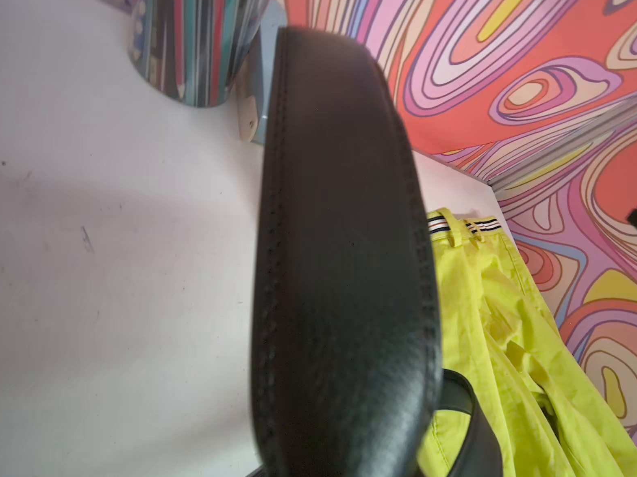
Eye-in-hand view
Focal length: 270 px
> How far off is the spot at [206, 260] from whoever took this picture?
8.7 in.
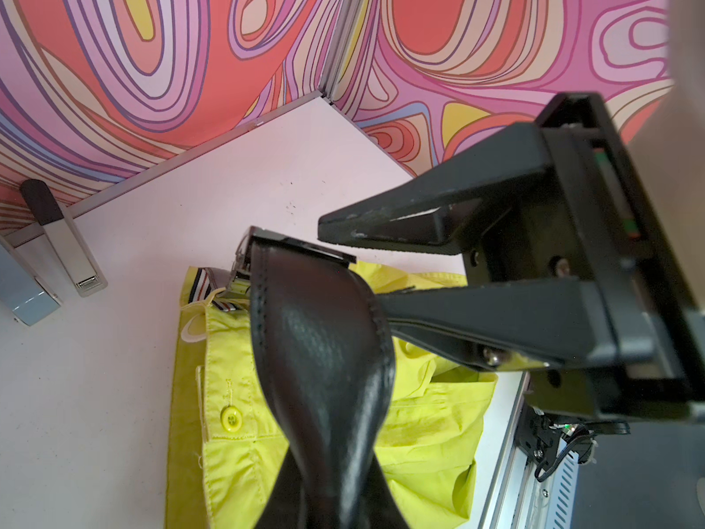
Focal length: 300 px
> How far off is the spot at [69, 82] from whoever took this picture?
13.2 in.
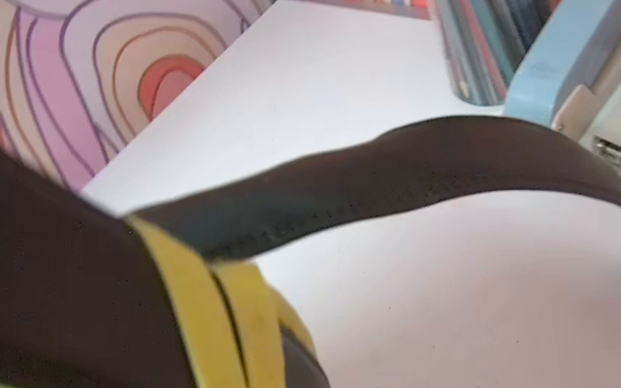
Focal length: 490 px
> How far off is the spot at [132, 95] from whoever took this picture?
25.5 in.
